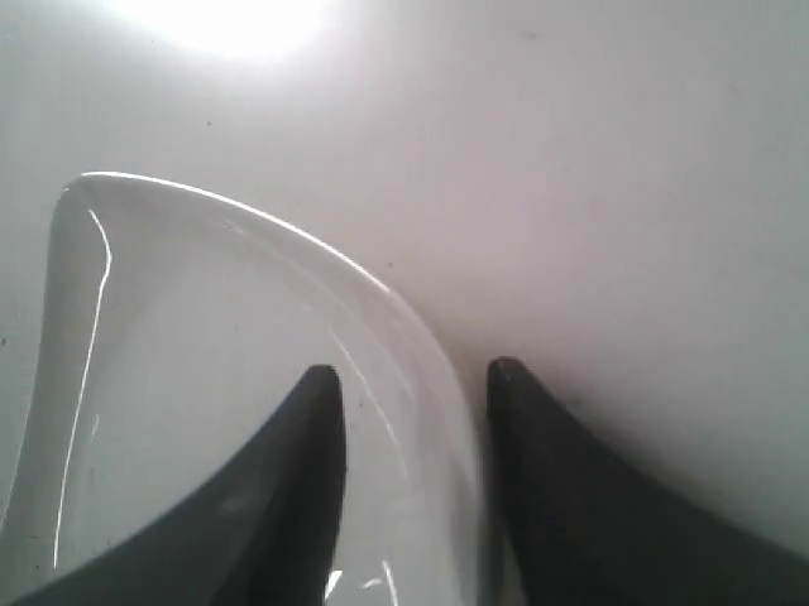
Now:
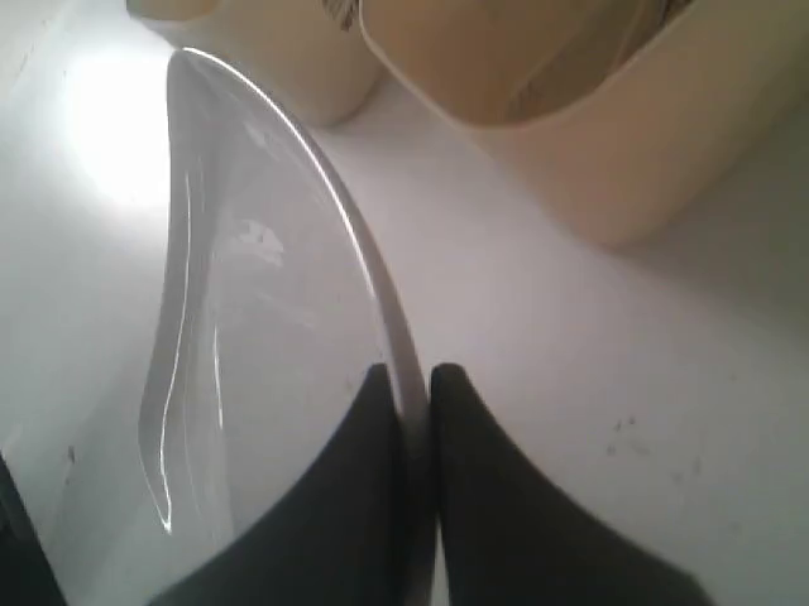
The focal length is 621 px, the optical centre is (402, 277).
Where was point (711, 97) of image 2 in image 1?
out of view
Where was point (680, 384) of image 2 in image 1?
out of view
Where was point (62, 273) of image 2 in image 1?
out of view
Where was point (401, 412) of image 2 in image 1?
on the gripper
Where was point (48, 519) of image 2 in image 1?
out of view
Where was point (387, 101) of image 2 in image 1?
out of view
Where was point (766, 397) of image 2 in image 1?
out of view
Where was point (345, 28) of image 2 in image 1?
out of view
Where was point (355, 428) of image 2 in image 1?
on the gripper
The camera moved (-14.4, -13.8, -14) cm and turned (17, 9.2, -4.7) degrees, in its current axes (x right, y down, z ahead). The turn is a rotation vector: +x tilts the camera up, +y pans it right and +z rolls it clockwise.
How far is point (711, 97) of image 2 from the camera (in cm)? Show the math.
In image 1: out of view, so can't triangulate
Estimated depth ~ 28.3 cm
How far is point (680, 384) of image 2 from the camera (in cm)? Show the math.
In image 1: out of view, so can't triangulate
Estimated depth ~ 32.9 cm
